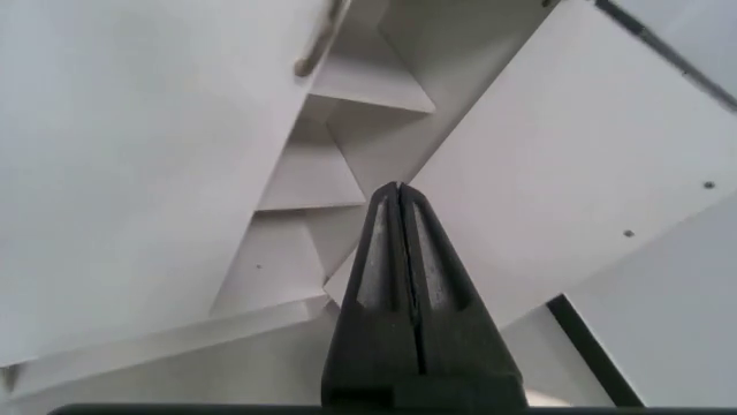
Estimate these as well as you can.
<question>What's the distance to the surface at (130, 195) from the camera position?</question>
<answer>~11.2 in</answer>
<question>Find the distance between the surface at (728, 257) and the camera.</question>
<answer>~33.2 in</answer>
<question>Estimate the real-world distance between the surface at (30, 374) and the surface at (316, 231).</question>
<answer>~16.0 in</answer>
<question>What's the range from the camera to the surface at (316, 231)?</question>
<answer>~26.2 in</answer>
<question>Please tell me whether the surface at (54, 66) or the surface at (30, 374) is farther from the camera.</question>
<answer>the surface at (30, 374)</answer>
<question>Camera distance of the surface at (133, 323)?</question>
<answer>~16.2 in</answer>
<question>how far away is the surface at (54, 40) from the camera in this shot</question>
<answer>~7.4 in</answer>
